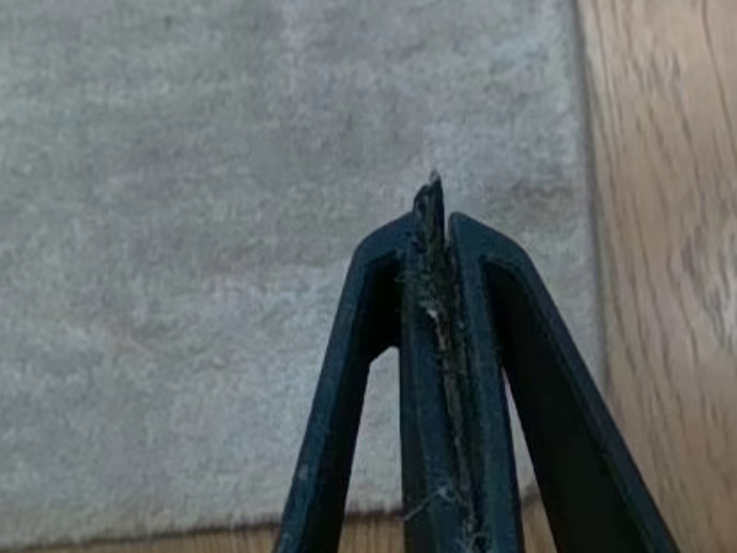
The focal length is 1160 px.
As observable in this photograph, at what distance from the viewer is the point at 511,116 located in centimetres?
62.8

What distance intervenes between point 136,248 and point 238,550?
6.77 inches

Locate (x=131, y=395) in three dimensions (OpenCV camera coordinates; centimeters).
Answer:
(-12.9, 6.5, 61.5)

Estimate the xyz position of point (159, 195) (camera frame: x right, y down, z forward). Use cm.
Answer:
(-11.5, -4.3, 62.9)

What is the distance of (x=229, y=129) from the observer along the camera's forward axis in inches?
24.88

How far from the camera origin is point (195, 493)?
606 mm

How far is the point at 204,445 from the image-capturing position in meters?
0.609

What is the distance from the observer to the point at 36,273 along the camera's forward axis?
62.5 centimetres

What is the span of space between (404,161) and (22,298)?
22.0cm

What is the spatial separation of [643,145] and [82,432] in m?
0.341

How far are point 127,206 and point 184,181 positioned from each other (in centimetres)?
3.4

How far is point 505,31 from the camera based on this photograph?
0.634 m

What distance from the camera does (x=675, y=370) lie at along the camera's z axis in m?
0.621

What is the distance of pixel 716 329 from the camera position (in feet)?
2.041

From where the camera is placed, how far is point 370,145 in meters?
0.628

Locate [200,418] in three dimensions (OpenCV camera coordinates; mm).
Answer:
(-91, 77, 611)
